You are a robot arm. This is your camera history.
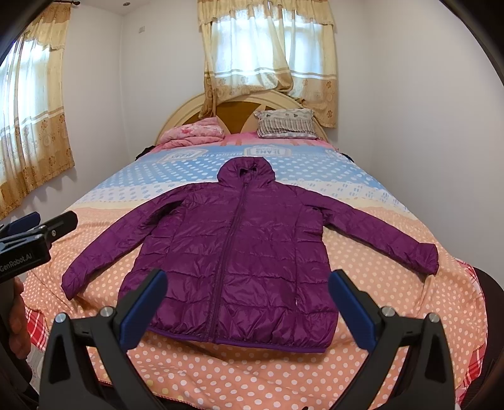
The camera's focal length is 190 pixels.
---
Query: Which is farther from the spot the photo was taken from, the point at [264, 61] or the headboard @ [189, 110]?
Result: the headboard @ [189, 110]
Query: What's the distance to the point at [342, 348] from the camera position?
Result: 0.23 metres
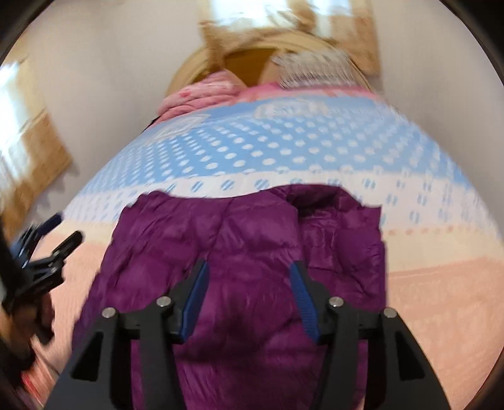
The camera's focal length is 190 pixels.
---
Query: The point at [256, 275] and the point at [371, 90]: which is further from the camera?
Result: the point at [371, 90]
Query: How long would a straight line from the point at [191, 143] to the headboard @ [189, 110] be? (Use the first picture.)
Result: 0.62 metres
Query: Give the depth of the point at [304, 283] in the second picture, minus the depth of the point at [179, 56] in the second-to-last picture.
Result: -1.40 metres
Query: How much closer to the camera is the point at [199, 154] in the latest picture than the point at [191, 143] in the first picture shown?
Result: 0.98 metres
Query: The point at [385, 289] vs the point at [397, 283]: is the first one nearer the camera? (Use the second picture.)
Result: yep
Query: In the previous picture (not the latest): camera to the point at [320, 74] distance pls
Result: 1.50 metres
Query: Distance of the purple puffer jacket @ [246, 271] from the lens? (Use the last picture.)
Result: 0.18 metres
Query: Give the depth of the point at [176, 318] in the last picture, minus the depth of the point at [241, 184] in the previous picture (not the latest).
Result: -0.61 metres
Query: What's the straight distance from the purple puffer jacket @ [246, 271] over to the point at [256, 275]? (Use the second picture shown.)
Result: 0.01 metres
